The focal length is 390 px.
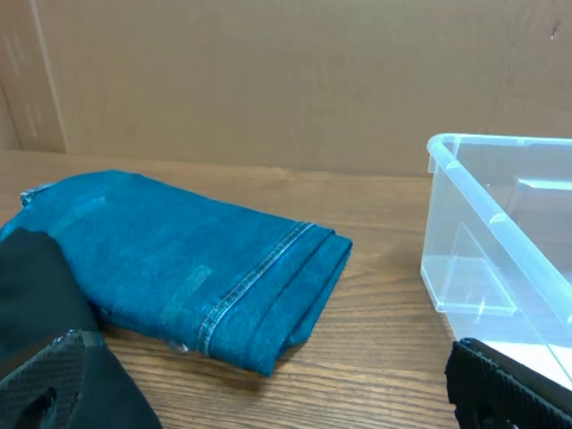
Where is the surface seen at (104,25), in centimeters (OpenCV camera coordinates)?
(-26.6, -27.6, 55.1)

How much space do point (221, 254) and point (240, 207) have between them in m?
0.091

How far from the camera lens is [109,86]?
1.946 feet

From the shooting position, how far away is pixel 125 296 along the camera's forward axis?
0.290 m

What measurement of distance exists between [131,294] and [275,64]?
39.6cm

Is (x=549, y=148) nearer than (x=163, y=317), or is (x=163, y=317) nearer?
(x=163, y=317)

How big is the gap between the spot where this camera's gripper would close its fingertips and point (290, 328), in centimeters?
18.6

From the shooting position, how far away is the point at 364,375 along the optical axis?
0.290 m

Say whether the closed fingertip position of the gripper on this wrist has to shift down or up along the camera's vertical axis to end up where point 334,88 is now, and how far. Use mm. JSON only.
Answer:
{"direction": "up", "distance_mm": 216}

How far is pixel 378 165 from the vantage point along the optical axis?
2.010 ft

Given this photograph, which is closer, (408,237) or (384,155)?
(408,237)

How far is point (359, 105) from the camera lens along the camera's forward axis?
1.880 ft

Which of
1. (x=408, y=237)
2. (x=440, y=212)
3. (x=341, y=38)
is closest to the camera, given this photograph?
(x=440, y=212)

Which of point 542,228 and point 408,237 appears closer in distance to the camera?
point 542,228

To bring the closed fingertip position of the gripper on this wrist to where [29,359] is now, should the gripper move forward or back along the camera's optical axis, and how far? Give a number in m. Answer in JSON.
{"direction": "back", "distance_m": 0.023}

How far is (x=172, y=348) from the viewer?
30.2cm

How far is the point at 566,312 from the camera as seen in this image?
172 millimetres

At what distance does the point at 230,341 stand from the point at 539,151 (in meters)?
0.313

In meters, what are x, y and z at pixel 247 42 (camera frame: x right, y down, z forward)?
(-0.055, -0.244, 0.545)

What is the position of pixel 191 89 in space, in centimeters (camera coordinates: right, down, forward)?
(-14.5, -19.0, 58.3)

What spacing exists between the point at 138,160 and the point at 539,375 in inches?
25.25

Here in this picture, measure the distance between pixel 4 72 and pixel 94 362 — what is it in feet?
1.948

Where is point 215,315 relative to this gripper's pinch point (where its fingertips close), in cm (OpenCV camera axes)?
(-4.5, 3.7, 17.5)

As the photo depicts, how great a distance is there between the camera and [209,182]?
0.568 m

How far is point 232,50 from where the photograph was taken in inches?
21.71

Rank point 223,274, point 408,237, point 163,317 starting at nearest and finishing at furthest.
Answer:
point 163,317 → point 223,274 → point 408,237

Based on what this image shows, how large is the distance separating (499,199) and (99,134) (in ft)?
1.928
